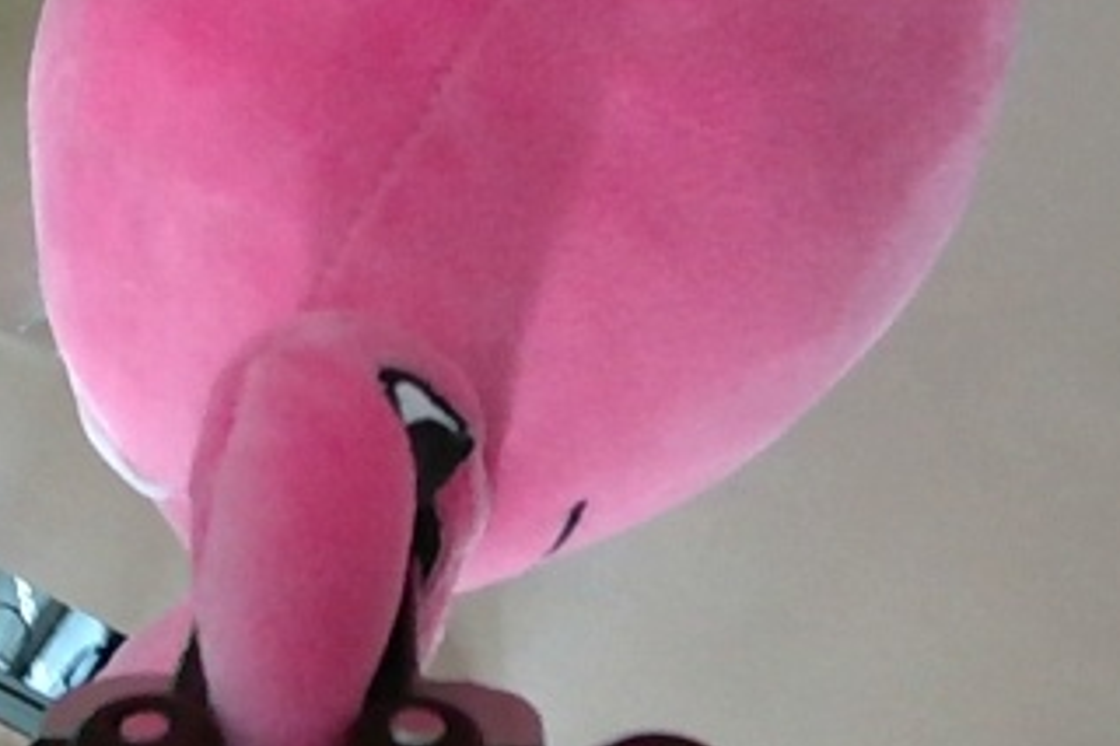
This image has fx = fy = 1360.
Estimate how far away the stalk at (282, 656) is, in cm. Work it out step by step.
Actual span: about 1.8 cm
Edges: (201, 656), (383, 656)
Span in the image = 383 - 201 = 182 px
Depth = focal length * actual span / span in the image = 1360 * 1.8 / 182 = 13.5 cm
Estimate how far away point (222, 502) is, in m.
0.133
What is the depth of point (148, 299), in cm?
17.6
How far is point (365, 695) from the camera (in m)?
0.127
